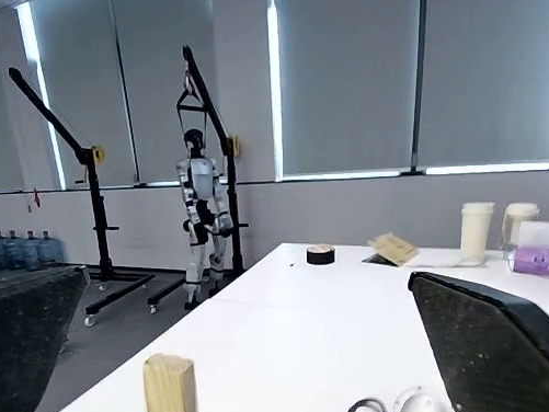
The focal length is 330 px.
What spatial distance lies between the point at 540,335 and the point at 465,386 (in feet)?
0.08

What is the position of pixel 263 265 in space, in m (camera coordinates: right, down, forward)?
(-0.038, 0.208, 1.132)

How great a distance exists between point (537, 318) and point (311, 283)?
3.012 ft

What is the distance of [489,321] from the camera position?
6.6cm

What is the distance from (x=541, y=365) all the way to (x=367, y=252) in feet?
4.01

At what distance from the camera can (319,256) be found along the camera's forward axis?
1.10m

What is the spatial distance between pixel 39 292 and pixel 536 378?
101 millimetres

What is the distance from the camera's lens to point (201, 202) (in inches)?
80.74

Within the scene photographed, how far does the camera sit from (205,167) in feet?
6.63

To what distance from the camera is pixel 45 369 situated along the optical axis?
7.3cm

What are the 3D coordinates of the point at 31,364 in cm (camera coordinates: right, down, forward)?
(-5.4, 3.5, 6.7)

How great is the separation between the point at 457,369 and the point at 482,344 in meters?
0.01

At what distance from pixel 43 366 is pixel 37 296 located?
17 millimetres

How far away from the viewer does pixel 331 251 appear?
1118 millimetres

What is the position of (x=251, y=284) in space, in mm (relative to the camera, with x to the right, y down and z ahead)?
(-69, 234, 966)

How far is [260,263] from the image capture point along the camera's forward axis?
1148mm

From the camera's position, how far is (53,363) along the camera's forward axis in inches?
3.04

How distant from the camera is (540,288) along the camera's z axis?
877 millimetres
